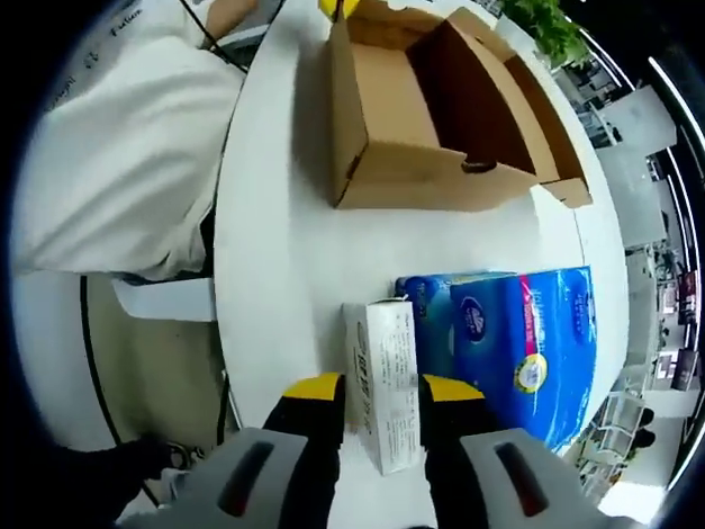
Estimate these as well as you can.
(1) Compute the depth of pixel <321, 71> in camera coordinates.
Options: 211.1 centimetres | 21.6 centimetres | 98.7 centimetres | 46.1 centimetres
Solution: 21.6 centimetres
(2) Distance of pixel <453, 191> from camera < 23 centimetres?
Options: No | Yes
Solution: Yes
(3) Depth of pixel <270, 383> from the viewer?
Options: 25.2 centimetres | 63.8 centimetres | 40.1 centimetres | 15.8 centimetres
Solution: 15.8 centimetres
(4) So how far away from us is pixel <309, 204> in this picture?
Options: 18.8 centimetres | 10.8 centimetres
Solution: 18.8 centimetres
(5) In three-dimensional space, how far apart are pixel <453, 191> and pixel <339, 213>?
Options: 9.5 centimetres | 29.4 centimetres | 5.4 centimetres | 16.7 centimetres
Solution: 9.5 centimetres
